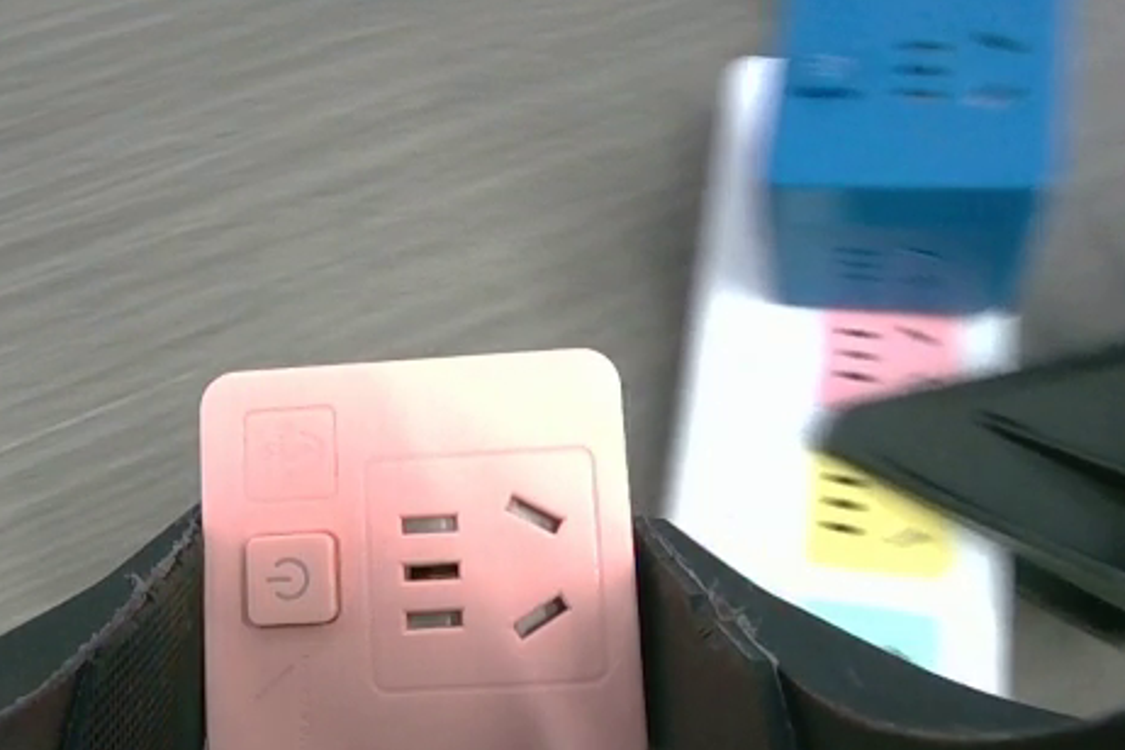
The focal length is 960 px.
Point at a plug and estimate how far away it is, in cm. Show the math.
Position in the image: (420, 519)
Edges: (205, 587), (630, 568)
Size in pixels = sqrt((630 - 205)^2 + (587 - 568)^2) = 425 px
Actual size: about 5.7 cm
Distance from the camera = focal length * actual size / size in pixels = 960 * 5.7 / 425 = 12.9 cm
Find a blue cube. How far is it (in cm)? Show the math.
Position in the image: (919, 142)
Edges: (773, 136), (1062, 136)
Size in pixels = 1062 - 773 = 289 px
Actual size: about 6.0 cm
Distance from the camera = focal length * actual size / size in pixels = 960 * 6.0 / 289 = 19.9 cm
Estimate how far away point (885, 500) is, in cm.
23.1
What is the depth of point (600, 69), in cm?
32.3
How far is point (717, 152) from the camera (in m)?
0.316
